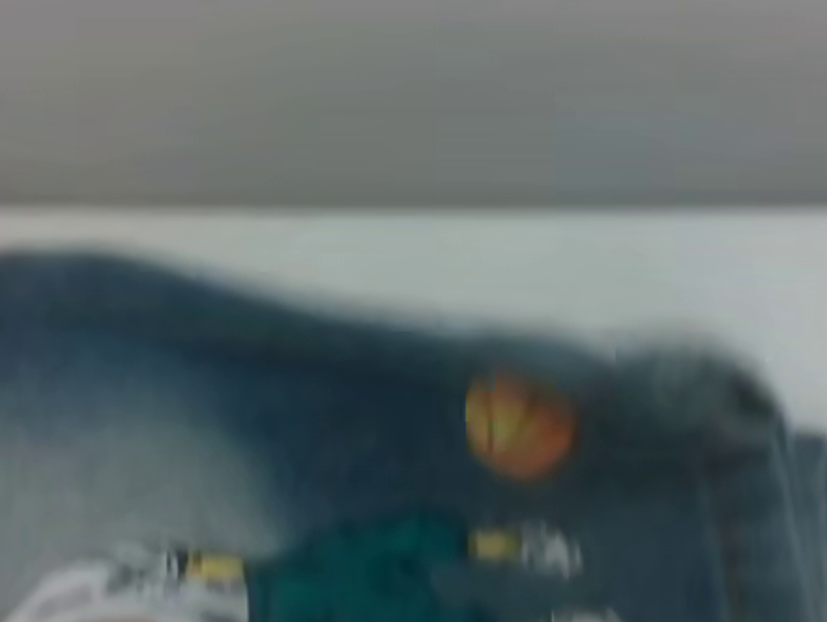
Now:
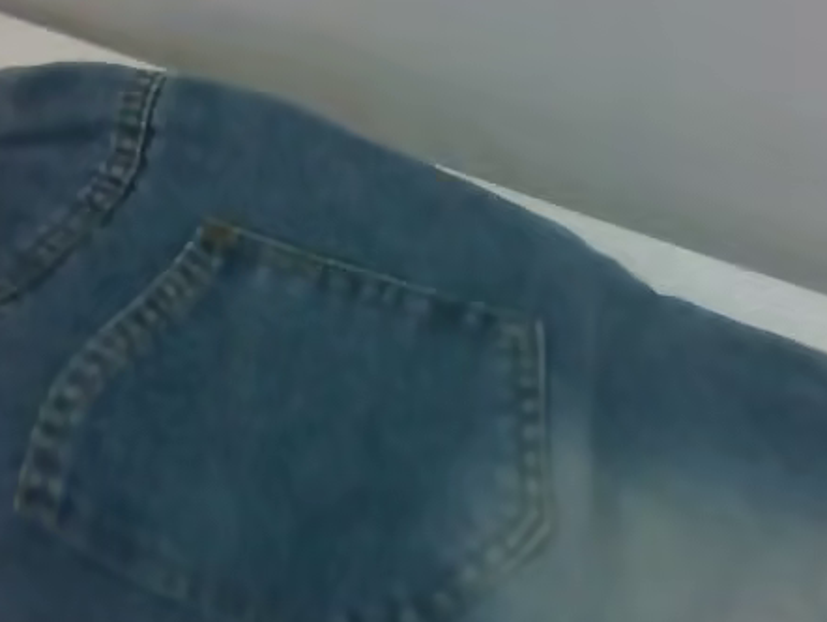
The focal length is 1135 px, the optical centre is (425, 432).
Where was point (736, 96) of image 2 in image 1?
out of view
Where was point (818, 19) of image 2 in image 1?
out of view
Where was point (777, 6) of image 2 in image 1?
out of view
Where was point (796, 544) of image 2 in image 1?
[75, 430]
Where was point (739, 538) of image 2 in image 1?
[17, 444]
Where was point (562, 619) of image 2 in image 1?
out of view
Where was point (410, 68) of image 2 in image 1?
out of view
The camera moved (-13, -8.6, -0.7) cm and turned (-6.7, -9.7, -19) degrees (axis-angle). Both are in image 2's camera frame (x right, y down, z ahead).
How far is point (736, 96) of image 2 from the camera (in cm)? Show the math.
Same point in image 1: out of view, so can't triangulate
Depth by eye: about 37.9 cm
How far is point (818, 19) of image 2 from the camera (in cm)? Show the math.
Same point in image 1: out of view, so can't triangulate
Depth by eye: about 34.4 cm
